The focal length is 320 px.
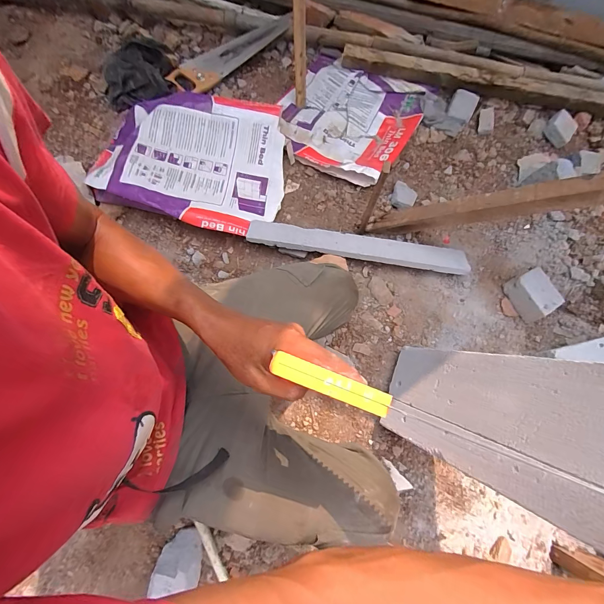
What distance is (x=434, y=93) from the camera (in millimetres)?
1018

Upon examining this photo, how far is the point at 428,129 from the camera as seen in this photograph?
3.262 ft

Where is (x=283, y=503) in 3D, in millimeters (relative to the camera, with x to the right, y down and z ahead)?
(-26, 288, 452)

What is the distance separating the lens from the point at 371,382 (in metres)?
0.795

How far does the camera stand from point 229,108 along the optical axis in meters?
0.915

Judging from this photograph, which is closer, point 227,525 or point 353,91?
point 227,525

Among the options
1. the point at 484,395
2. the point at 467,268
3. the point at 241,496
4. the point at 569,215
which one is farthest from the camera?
the point at 569,215

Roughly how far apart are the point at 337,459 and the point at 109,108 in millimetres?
1185

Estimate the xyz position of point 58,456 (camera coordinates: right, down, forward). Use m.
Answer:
(-0.160, 0.102, 0.209)

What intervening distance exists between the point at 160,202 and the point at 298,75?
569mm

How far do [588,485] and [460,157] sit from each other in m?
0.916

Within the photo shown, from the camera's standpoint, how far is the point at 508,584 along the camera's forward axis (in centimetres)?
23.9

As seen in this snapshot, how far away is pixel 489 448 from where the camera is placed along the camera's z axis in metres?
0.469

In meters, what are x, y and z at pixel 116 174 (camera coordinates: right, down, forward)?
(-0.480, -0.330, 0.819)

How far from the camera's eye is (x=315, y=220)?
0.921 meters

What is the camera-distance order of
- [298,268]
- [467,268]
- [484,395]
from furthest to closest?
[467,268] → [298,268] → [484,395]

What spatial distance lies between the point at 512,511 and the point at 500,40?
1.346 m

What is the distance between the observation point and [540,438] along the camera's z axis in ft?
1.343

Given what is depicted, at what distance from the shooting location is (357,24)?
1.005 meters

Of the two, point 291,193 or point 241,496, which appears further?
point 291,193

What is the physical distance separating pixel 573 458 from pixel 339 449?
31.0 cm

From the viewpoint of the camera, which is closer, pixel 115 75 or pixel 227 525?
pixel 227 525

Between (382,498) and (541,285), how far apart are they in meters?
0.665
